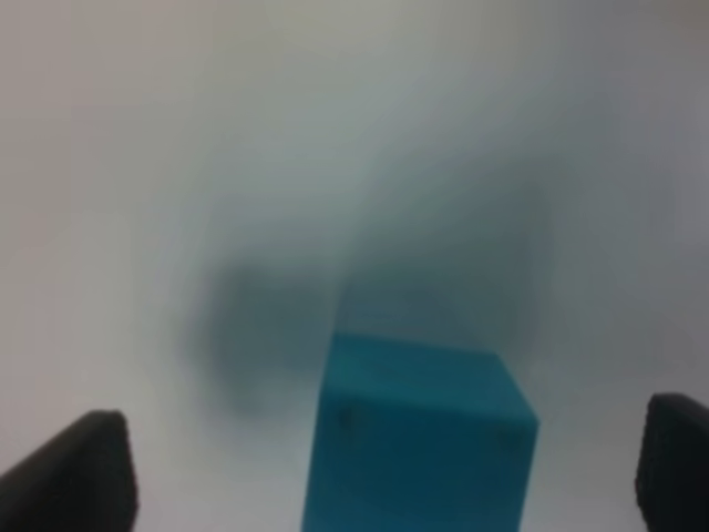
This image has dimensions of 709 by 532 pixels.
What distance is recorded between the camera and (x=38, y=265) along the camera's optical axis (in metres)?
0.15

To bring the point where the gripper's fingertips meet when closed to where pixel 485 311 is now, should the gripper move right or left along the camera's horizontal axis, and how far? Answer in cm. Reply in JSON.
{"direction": "right", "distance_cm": 2.7}

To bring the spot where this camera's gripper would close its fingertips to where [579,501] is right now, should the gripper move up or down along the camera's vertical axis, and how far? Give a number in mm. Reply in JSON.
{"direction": "down", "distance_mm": 25}

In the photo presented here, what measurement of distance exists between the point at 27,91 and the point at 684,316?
154mm

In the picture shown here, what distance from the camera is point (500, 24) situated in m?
0.15

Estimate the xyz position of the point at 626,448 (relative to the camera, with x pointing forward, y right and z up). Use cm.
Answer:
(15.9, 6.3, -4.2)

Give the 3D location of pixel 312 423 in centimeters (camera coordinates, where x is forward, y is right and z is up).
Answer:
(15.7, -1.0, -3.7)

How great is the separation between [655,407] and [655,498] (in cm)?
1.5

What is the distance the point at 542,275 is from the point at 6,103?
124 millimetres

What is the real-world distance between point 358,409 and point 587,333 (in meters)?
0.07

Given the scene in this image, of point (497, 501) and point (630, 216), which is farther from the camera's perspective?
point (630, 216)

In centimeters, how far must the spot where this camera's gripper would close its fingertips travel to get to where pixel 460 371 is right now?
2.9

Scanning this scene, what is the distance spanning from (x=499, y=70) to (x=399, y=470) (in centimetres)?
8.7

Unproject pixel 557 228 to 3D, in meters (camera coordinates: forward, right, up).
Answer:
(0.152, 0.045, 0.009)

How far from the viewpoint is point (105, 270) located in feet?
0.50

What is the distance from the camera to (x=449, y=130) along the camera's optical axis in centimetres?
15.0

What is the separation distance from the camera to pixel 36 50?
0.480 feet

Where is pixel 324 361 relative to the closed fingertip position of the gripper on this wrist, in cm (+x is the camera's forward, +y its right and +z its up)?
(3.5, -1.0, 0.8)

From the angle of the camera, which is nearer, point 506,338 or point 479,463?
point 479,463

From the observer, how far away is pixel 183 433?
0.16m

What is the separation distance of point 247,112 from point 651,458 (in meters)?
0.10

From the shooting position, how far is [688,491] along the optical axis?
104 millimetres

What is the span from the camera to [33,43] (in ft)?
0.48

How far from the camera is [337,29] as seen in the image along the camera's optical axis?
147 mm
